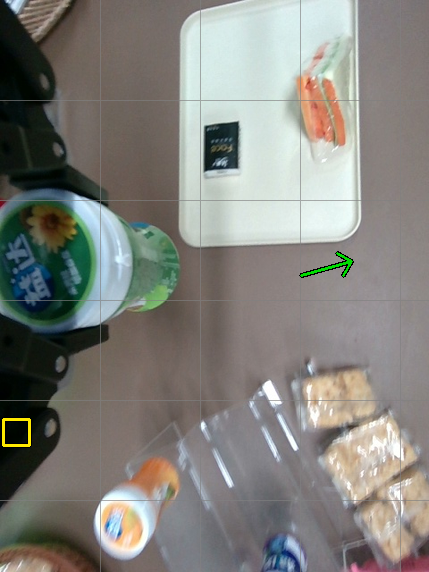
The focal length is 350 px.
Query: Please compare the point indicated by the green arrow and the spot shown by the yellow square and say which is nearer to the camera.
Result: The spot shown by the yellow square is closer to the camera.
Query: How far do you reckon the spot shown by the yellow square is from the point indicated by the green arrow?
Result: It's about 0.474m.
